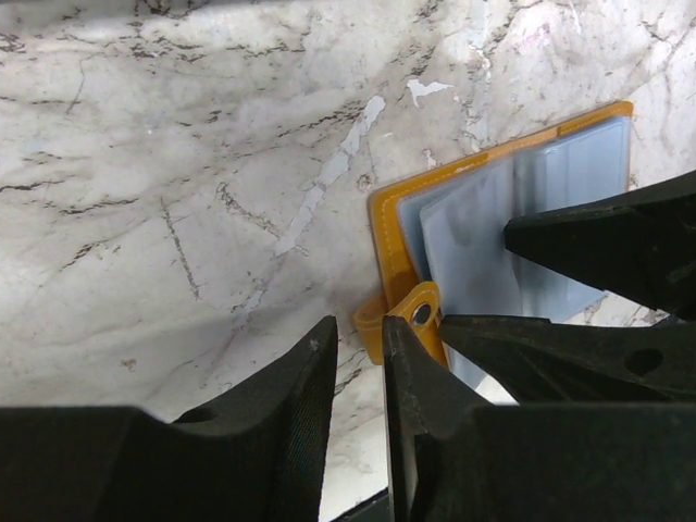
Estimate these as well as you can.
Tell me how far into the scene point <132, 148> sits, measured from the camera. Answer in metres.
0.128 m.

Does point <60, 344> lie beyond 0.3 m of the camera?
No.

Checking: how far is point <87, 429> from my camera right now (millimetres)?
34 mm.

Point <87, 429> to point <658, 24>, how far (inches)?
11.5 in.

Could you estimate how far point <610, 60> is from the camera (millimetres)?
216 mm.

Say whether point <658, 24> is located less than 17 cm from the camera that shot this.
No.

